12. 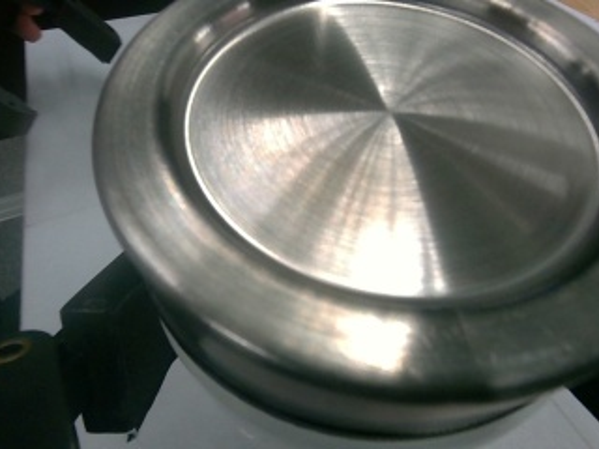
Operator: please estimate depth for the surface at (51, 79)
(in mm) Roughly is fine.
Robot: ~336 mm
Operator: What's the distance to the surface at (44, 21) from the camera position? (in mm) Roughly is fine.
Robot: ~276 mm
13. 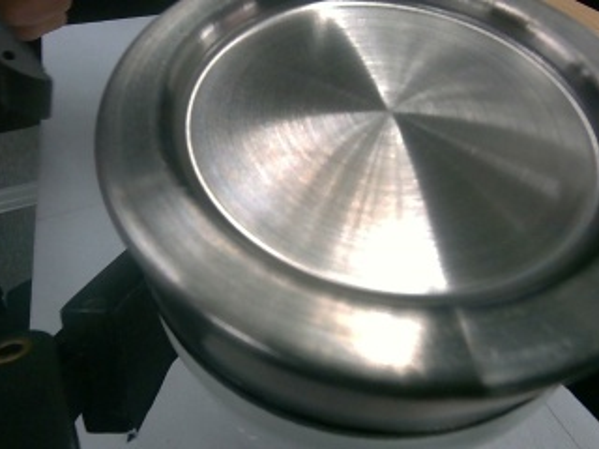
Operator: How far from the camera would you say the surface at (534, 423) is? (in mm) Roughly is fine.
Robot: ~160 mm
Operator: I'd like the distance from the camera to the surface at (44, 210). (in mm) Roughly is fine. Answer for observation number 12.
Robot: ~244 mm
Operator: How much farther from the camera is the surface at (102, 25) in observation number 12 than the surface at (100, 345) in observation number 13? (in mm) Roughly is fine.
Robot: 218 mm
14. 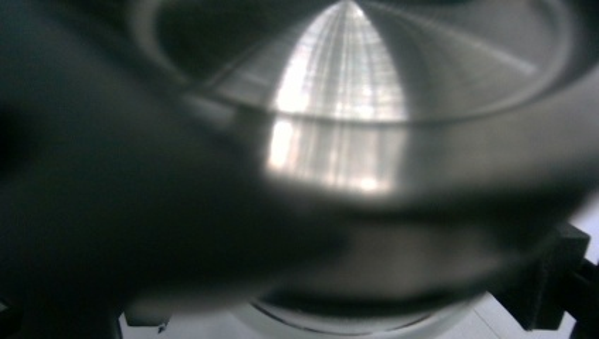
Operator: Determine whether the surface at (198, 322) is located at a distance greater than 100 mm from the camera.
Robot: yes
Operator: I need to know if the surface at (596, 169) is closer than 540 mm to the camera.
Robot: yes
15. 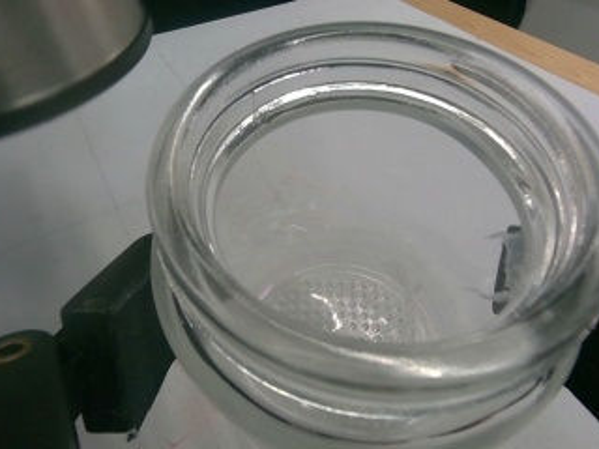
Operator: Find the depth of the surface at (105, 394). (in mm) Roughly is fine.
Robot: ~68 mm
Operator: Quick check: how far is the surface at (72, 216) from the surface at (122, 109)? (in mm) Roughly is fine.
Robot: ~123 mm
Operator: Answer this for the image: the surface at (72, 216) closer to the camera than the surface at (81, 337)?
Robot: no
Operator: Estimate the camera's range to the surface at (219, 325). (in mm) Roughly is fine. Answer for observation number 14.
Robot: ~176 mm
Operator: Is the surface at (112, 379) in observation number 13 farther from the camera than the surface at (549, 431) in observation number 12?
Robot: no
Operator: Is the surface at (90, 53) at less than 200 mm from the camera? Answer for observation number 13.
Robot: no
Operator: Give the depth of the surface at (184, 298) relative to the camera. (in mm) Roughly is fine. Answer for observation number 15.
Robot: ~69 mm
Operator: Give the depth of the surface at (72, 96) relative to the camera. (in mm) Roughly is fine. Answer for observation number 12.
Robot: ~320 mm
